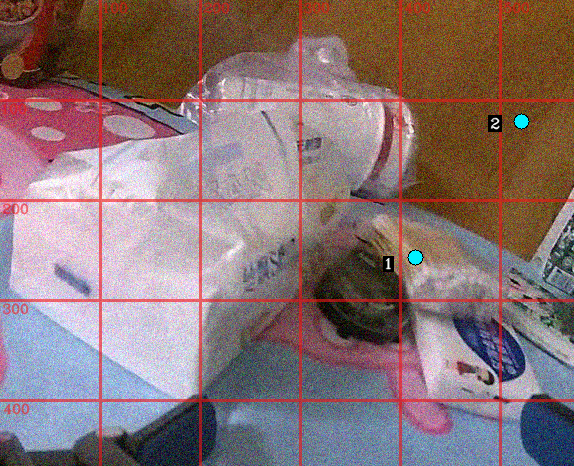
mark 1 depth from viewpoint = 0.235 m
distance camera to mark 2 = 0.453 m
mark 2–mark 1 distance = 0.302 m
